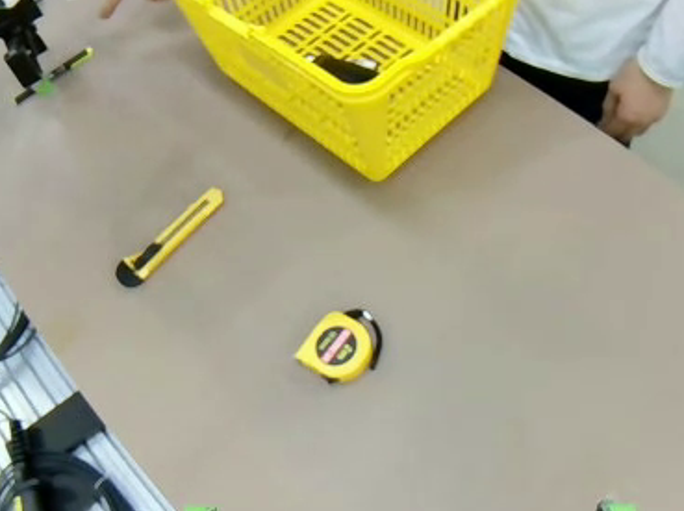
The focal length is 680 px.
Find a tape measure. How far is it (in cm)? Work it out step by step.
Pixel: (342, 347)
Edges: (323, 376), (368, 313)
Size in the image = √((368 - 323)² + (376 - 313)²) = 77 px
True size ≈ 7.4 cm
Distance = focal length × true size / size in the image = 680 × 7.4 / 77 = 65.4 cm
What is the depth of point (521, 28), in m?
0.81
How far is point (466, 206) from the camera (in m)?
0.69
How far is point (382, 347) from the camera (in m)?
0.63
